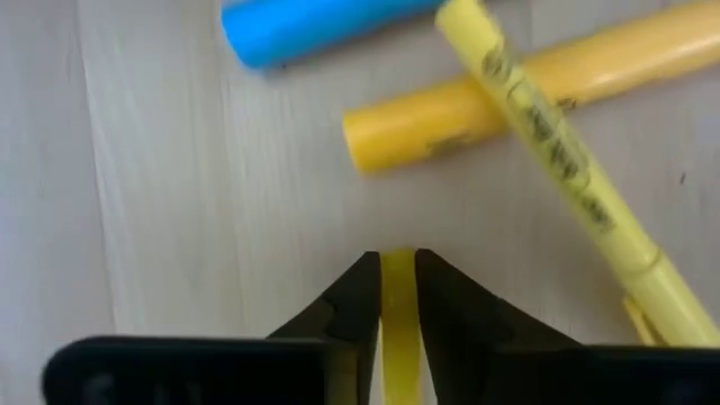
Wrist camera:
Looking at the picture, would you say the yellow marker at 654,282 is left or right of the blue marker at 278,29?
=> right
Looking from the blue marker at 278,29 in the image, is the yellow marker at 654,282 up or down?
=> down
